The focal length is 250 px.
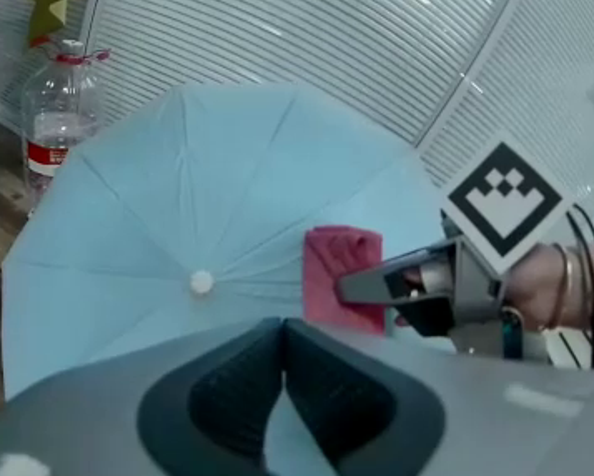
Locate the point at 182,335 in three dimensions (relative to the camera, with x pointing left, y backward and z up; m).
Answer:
(0.105, -0.221, -0.095)

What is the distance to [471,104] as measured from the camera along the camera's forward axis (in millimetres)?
664

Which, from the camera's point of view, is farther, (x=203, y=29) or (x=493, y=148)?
(x=203, y=29)

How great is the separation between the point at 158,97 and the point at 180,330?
40.2 centimetres

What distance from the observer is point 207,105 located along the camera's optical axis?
1.167ft

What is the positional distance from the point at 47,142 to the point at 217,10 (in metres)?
0.618

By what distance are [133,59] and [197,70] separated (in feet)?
0.742

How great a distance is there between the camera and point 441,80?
2.046 ft

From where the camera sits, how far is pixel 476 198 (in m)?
0.144

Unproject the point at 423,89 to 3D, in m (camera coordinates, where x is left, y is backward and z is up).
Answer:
(-0.398, -0.643, 0.438)

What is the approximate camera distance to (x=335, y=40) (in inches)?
22.01

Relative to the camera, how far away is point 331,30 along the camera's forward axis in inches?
21.35

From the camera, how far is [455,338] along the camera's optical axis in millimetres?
185

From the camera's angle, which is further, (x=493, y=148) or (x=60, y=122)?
(x=60, y=122)

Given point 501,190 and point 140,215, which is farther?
point 140,215

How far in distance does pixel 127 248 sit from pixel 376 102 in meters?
0.741

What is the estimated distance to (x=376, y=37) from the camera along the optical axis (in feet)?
1.812

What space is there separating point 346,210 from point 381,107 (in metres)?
0.556

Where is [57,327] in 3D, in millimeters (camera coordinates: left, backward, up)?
(287, -231, -124)

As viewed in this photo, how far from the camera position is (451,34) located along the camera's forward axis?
531 mm

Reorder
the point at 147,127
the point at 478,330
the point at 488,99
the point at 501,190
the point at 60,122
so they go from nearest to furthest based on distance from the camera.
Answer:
the point at 501,190
the point at 478,330
the point at 147,127
the point at 60,122
the point at 488,99

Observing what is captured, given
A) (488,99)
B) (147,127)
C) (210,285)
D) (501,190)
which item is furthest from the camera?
(488,99)

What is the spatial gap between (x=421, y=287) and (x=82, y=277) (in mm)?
358
